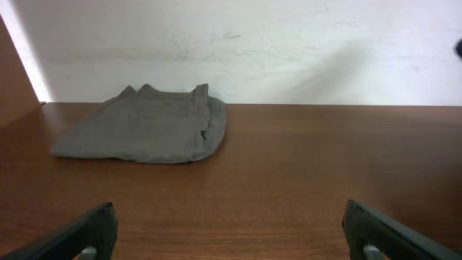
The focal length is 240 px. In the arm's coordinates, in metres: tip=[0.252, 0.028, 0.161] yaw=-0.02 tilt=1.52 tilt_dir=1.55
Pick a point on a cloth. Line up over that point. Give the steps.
Cloth: pixel (153, 126)
Going straight down, the gripper lands: below the image
Error right in the image ≈ -0.159 m
Error up in the image ≈ 0.346 m
Image right, in the arm's axes = (cos(yaw), sin(yaw)) = (cos(-0.02), sin(-0.02)) = (1.000, -0.020)
Image up, in the arm's axes = (-sin(yaw), cos(yaw)) = (0.020, 1.000)
Move = error right × image right + error up × image up = -0.159 × (1.000, -0.020) + 0.346 × (0.020, 1.000) = (-0.152, 0.349) m
Target = tip + move = (0.252, 0.028) + (-0.152, 0.349) = (0.100, 0.377) m
Distance to move = √((-0.152)² + 0.349²) = 0.381 m
Lined up to begin with (within 0.02 m)? 0.381 ≥ 0.02, so no
